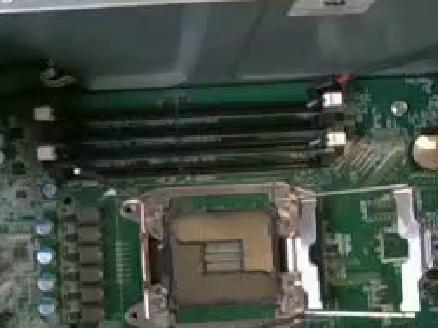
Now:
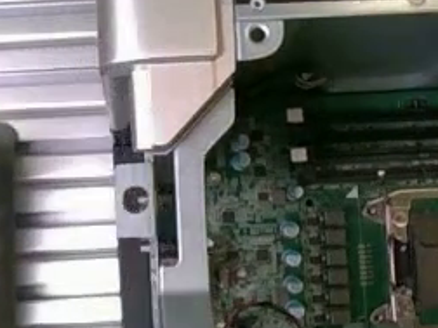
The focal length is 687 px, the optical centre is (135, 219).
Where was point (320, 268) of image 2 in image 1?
[77, 265]
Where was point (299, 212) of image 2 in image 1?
[57, 210]
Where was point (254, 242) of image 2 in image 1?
[11, 239]
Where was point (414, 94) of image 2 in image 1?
[174, 91]
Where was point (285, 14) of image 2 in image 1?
out of view
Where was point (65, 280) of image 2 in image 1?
out of view
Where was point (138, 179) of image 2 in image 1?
out of view
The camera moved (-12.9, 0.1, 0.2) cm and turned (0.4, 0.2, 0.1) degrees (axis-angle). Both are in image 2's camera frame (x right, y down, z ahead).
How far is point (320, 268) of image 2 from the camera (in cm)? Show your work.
In image 1: (77, 265)
Lens distortion: small
Without the rotation = (77, 265) rotated by (-0.4, -0.2, -0.1) degrees = (75, 270)
Parallax in x = 75 - 320 = -245 px
Pixels from centre = 75 - 135 = -60 px
Depth = (focal length · move right - pixels from centre · move ahead) / parallax = (687 · (-12.9) - (-60) · 0.2) / (-245) = (-8862.3 - (-12)) / (-245) = -8850.3 / (-245) = 36.1 cm
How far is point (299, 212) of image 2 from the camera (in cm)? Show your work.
In image 1: (57, 210)
Lens distortion: small
Without the rotation = (57, 210) rotated by (-0.4, -0.2, -0.1) degrees = (55, 215)
Parallax in x = 55 - 299 = -244 px
Pixels from centre = 55 - 135 = -80 px
Depth = (focal length · move right - pixels from centre · move ahead) / parallax = (687 · (-12.9) - (-80) · 0.2) / (-244) = (-8862.3 - (-16)) / (-244) = -8846.3 / (-244) = 36.3 cm
